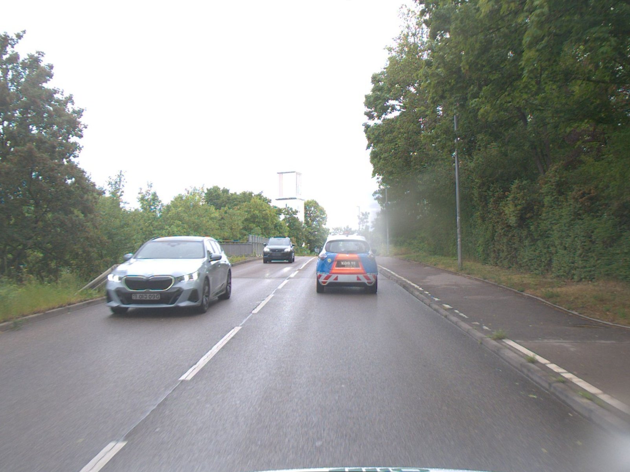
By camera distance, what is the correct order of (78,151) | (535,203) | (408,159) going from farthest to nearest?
1. (408,159)
2. (535,203)
3. (78,151)

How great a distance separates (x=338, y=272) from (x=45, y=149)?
7.70 m

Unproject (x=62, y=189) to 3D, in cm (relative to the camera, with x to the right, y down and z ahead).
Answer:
(-689, -121, 1773)

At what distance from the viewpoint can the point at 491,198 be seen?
2397cm

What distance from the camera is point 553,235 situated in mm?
18050

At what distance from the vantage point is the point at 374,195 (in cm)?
6700

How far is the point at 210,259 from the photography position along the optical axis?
1441cm

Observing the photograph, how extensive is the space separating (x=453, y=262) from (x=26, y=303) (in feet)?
65.7

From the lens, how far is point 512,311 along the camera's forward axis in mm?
12401

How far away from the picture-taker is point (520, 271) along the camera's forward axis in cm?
2064

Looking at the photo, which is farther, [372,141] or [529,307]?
[372,141]

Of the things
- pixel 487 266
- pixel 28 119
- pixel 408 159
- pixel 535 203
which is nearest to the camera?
pixel 28 119

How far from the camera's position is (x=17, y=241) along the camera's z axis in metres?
17.7

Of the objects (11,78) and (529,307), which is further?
(11,78)

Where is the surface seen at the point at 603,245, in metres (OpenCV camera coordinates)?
(6.83, 0.21, 14.76)

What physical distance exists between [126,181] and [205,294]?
10.1 metres

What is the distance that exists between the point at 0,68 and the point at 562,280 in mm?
15775

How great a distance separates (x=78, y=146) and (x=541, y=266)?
45.7ft

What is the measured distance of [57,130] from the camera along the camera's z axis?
15855 millimetres

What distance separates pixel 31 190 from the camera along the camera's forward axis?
53.4 ft

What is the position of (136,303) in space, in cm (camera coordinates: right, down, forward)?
(-363, 132, 1319)

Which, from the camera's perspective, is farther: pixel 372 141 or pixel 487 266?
pixel 372 141

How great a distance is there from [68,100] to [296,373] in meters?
14.2
